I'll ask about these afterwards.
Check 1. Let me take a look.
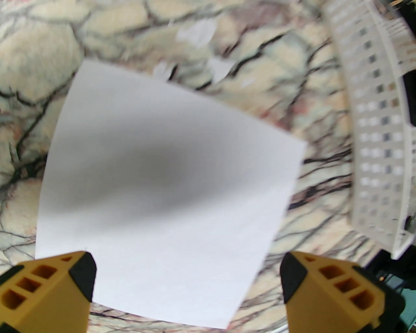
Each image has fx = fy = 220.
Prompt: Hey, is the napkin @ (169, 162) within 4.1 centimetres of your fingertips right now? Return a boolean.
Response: False

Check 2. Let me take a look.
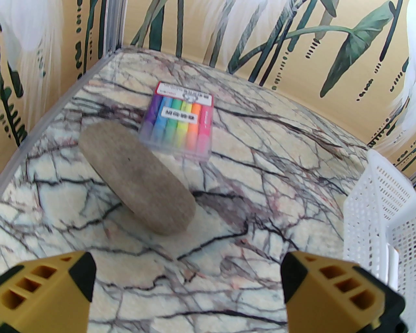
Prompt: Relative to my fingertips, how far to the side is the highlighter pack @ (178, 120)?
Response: I'd say 0.1 centimetres to the right.

